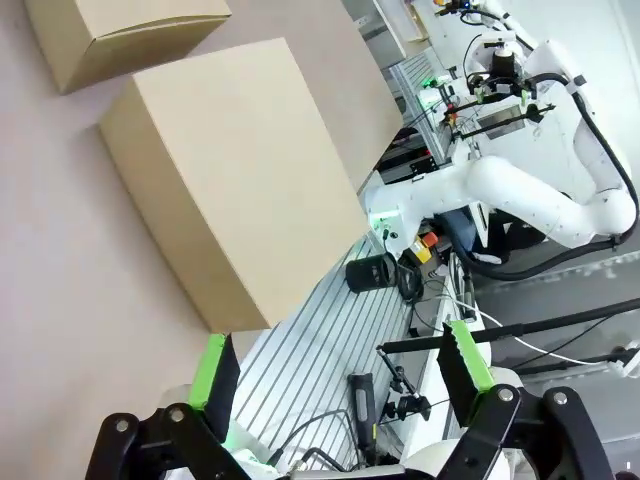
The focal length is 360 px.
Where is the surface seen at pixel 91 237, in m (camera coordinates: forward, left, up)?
(0.272, 0.198, 0.007)

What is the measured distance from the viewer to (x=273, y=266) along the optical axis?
1.070 ft

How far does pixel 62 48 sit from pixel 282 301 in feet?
1.00

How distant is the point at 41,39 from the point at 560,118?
358.0 cm

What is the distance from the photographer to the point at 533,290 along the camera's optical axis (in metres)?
2.85

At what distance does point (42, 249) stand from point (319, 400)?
1.901 ft

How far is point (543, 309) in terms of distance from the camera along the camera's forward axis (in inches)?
104.22

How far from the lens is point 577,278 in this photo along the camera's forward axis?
8.456ft

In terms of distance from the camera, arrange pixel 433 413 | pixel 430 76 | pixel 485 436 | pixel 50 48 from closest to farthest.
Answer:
pixel 485 436
pixel 50 48
pixel 433 413
pixel 430 76

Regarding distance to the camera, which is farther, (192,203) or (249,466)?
(249,466)

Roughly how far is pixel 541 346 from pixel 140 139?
3.10 metres

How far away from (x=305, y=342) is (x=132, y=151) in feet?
1.66

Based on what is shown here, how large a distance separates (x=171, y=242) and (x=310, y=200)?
15.2 centimetres

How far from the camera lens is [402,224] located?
3.149ft

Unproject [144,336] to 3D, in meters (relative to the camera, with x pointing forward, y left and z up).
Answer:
(0.297, 0.159, -0.083)

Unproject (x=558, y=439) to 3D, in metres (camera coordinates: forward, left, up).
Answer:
(0.076, -0.067, -0.055)

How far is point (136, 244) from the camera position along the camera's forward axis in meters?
0.31

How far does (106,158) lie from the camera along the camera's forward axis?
0.29 meters

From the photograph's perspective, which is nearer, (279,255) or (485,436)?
(485,436)

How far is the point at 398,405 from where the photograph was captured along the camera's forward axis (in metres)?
0.80

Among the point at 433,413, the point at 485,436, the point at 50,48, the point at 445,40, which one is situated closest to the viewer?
the point at 485,436

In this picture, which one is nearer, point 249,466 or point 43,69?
point 43,69

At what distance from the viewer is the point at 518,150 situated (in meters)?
2.98
